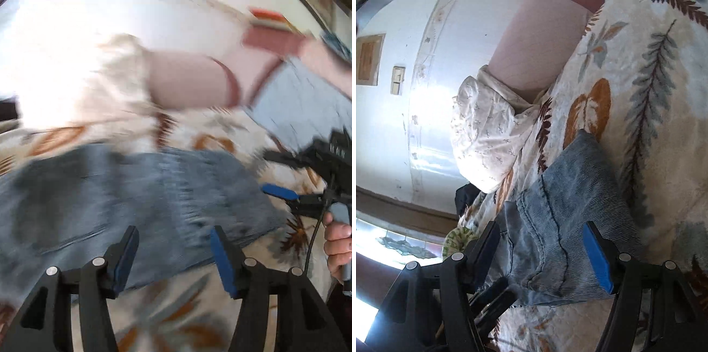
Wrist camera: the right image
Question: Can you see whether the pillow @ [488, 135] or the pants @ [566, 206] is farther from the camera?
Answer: It would be the pillow.

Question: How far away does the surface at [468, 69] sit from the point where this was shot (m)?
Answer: That's 0.613 meters.

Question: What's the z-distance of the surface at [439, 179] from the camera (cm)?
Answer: Maybe 112.0 centimeters.

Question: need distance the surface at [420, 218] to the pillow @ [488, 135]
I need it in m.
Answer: Best guess: 1.183 meters.

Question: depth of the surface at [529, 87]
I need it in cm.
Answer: It's about 43.1 centimeters away.

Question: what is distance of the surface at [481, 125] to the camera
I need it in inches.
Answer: 18.4 inches, roughly.

